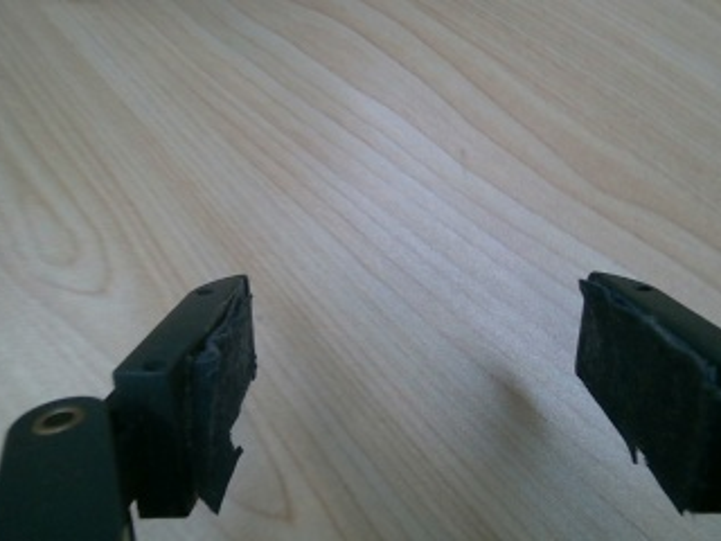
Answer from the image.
(1) How do pixel (x=672, y=82) and pixel (x=352, y=359) compare, which is closer to the camera?
Solution: pixel (x=352, y=359)
(2) which one closer to camera, pixel (x=197, y=413) or pixel (x=330, y=82)?
Solution: pixel (x=197, y=413)
(3) What's the distance from my viewpoint to pixel (x=339, y=39) (cm)?
Solution: about 17.8 centimetres
(4) Tell me how far into the scene pixel (x=93, y=348) sits, measured from the camera. Answer in cm.
Solution: about 13.1 centimetres
